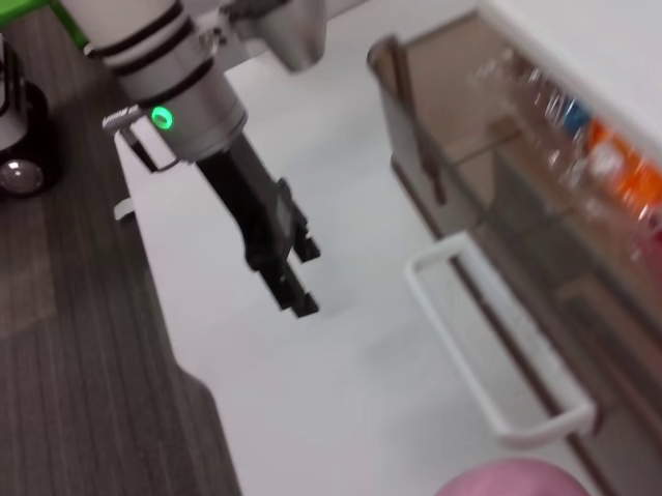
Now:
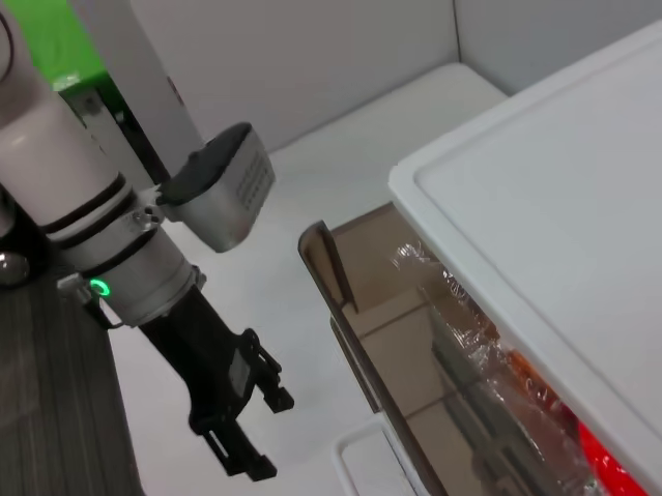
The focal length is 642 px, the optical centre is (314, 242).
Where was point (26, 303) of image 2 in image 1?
[40, 212]
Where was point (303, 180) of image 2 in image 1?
[338, 58]
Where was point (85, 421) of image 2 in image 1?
[102, 327]
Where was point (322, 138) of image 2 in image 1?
[359, 15]
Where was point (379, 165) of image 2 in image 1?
hidden
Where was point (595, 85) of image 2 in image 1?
out of view
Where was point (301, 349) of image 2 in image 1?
[339, 225]
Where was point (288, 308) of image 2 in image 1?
[324, 185]
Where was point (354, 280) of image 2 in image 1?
[423, 109]
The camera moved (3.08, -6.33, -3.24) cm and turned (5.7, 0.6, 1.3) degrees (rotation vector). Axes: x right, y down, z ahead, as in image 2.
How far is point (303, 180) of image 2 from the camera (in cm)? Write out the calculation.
Same point in image 1: (338, 58)
Lens distortion: small
Corrected for the turn = (338, 58) rotated by (-5.7, -0.6, -1.3) degrees = (327, 125)
Parallax in y = 125 - 180 = -55 px
Pixels from centre = 125 - 242 = -117 px
Depth = (focal length * move down - pixels from centre * move ahead) / parallax = (642 * (-6.33) - (-117) * (-3.24)) / (-55) = (-4063.86 - 379.08) / (-55) = -4442.94 / (-55) = 80.8 cm
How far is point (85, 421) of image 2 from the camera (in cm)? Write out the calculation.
Same point in image 1: (102, 327)
Lens distortion: small
Corrected for the turn = (102, 327) rotated by (-5.7, -0.6, -1.3) degrees = (93, 399)
Parallax in y = 399 - 421 = -22 px
Pixels from centre = 399 - 242 = 157 px
Depth = (focal length * move down - pixels from centre * move ahead) / parallax = (642 * (-6.33) - 157 * (-3.24)) / (-22) = (-4063.86 - (-508.68)) / (-22) = -3555.18 / (-22) = 161.6 cm
